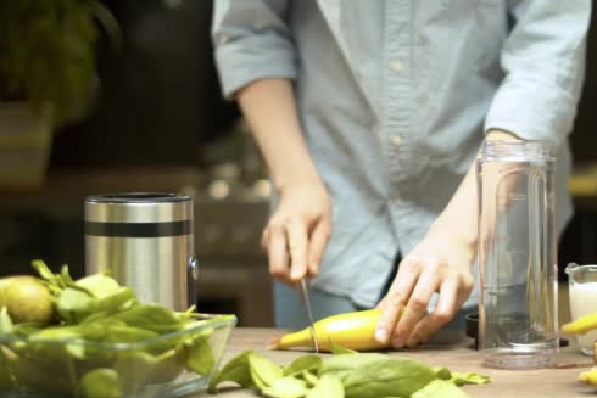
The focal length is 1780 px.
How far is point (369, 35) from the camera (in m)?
2.155
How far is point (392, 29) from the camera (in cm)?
214.9
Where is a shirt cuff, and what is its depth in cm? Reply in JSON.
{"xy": [252, 62], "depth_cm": 219.6}
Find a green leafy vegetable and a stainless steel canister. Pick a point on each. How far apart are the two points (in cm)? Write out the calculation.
Green leafy vegetable: at (386, 379), depth ≈ 160.9 cm
Stainless steel canister: at (144, 245), depth ≈ 180.9 cm
Difference across the image ≈ 27.1 cm
Depth difference = 180.9 - 160.9 = 20.0 cm
Straight-line distance = √(difference across the image² + depth difference²) = √(27.1² + 20.0²) = 33.7 cm
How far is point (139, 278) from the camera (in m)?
1.817
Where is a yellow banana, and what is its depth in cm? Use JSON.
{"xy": [338, 332], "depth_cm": 184.4}
